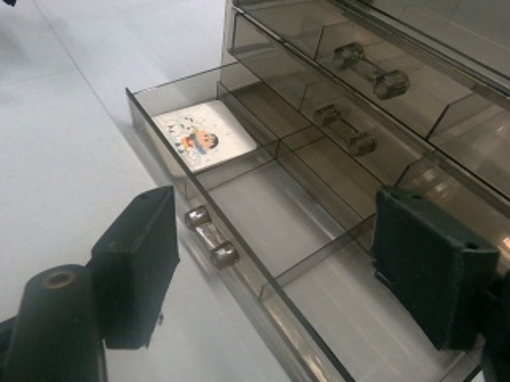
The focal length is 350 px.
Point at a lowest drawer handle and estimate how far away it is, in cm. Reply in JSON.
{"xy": [225, 258], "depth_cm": 16.1}
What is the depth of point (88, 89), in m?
0.26
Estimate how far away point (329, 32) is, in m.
0.17
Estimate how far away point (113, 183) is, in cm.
20.4
